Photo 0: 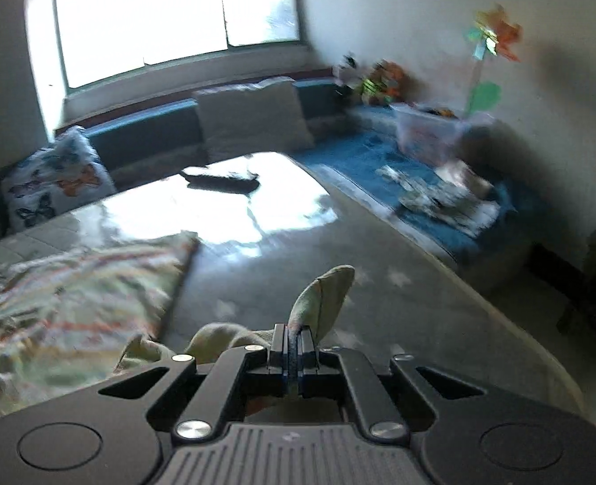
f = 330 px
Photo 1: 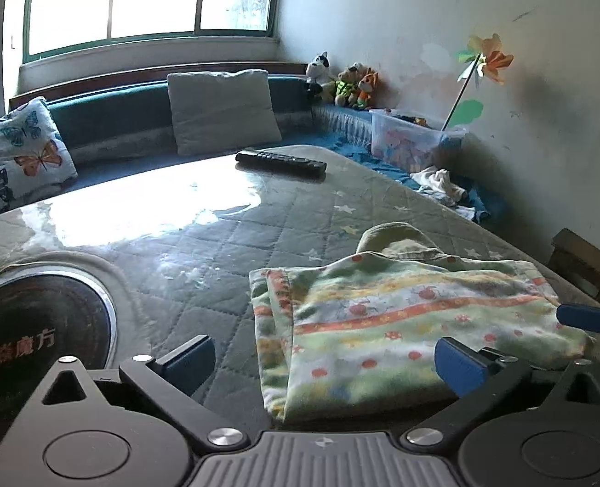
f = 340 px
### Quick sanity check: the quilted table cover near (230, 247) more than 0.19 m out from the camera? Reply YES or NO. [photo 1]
YES

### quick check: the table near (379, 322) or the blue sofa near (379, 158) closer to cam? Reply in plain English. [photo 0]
Of the table near (379, 322) and the blue sofa near (379, 158), nearest the camera position is the table.

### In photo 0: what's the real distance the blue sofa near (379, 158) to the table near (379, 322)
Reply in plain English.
Between the blue sofa near (379, 158) and the table near (379, 322), the distance is 1.420 m.

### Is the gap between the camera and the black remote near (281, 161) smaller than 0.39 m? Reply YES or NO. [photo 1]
NO

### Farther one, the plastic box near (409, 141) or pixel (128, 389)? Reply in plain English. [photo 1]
Of the plastic box near (409, 141) and pixel (128, 389), the camera is farther from the plastic box near (409, 141).

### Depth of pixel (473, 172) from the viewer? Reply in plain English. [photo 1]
The depth of pixel (473, 172) is 1.526 m.

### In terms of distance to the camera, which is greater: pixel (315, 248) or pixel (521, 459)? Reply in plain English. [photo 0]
Out of pixel (315, 248) and pixel (521, 459), the one further from the camera is pixel (315, 248).

